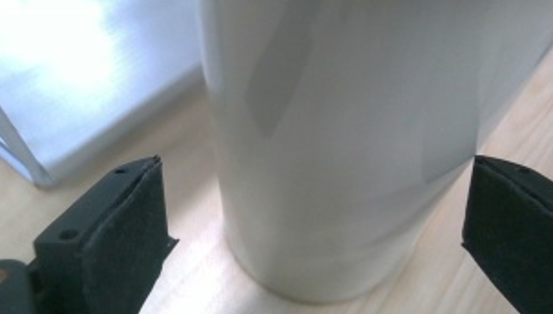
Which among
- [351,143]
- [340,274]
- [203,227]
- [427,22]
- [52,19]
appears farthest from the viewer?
[52,19]

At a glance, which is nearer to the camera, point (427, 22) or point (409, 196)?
point (427, 22)

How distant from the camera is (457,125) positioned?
86 mm

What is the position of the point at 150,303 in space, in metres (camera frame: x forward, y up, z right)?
(0.149, -0.055, -0.047)

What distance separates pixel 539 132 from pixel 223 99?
7.90 inches

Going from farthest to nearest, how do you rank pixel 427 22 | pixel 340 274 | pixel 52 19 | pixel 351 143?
pixel 52 19, pixel 340 274, pixel 351 143, pixel 427 22

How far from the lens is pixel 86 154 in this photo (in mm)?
185

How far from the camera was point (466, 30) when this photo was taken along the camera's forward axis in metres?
0.07

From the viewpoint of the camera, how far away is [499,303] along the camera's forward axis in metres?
0.16

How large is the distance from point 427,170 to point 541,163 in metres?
0.15

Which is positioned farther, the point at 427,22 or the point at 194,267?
the point at 194,267

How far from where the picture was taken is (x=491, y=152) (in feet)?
0.68

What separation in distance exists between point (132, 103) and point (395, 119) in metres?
0.16

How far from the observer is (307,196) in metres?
0.10

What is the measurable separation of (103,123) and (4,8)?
13.1cm

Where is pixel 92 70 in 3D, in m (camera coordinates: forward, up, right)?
(0.217, 0.048, -0.101)

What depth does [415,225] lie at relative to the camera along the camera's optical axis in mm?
126

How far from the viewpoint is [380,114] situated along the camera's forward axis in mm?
80

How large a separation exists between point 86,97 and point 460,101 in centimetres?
18.4

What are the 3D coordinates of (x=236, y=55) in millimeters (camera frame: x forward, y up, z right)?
(84, 21, -9)

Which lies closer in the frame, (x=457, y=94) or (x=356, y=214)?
(x=457, y=94)

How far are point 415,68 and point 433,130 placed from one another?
0.02 meters

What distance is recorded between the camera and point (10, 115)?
0.633 feet
